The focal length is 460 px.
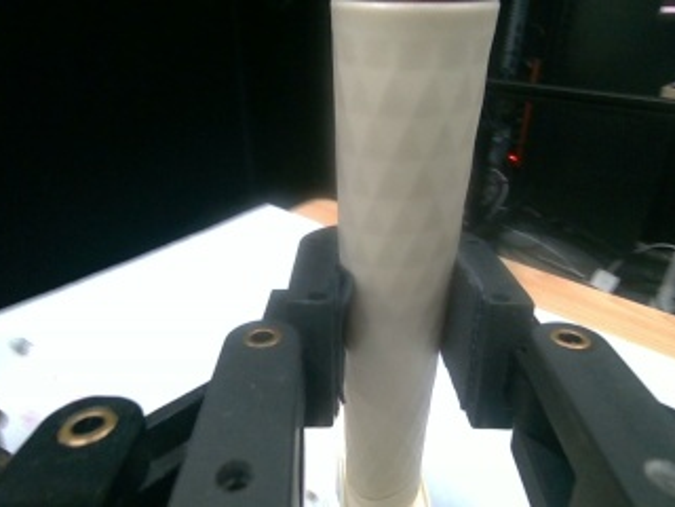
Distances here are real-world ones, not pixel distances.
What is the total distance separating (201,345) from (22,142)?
832 millimetres

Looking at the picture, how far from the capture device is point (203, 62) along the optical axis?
120.9 cm

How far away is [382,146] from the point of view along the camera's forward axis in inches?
2.84

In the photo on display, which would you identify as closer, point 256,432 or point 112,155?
point 256,432

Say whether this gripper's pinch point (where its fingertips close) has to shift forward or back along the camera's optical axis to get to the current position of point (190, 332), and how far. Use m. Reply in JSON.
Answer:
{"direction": "forward", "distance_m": 0.269}

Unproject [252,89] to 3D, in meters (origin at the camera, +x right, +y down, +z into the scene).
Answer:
(-0.251, -0.482, 1.356)

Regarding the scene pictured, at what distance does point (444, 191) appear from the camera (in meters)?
0.08

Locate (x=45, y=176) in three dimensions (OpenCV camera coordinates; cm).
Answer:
(-61.9, -16.4, 98.6)

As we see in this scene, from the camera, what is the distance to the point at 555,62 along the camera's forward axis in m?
1.72

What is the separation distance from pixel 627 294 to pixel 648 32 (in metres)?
0.86

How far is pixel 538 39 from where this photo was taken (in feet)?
5.61

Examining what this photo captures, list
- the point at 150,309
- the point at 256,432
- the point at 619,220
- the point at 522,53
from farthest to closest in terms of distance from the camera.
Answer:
1. the point at 522,53
2. the point at 619,220
3. the point at 150,309
4. the point at 256,432

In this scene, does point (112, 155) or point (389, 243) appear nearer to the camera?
point (389, 243)

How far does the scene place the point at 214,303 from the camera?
1.364 ft

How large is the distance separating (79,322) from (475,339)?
0.40 metres

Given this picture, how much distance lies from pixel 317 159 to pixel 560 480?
1.49 metres

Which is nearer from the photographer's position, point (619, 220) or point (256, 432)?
point (256, 432)

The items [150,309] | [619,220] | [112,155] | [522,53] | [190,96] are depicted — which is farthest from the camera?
[522,53]

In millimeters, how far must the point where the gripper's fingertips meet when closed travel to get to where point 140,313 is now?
349

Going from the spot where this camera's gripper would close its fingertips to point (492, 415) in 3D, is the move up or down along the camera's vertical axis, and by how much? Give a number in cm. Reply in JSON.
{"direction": "down", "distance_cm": 2.2}

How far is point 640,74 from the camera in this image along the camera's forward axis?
4.941 ft

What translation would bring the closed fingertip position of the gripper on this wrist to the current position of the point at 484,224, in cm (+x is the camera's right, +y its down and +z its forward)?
(58.6, -12.3, 173.9)

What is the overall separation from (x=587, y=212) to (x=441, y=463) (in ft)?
5.52

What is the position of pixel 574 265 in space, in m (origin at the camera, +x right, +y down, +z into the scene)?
(0.913, 0.045, 1.731)

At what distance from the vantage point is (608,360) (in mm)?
64

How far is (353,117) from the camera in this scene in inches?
2.86

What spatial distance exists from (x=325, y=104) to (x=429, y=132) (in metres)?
1.40
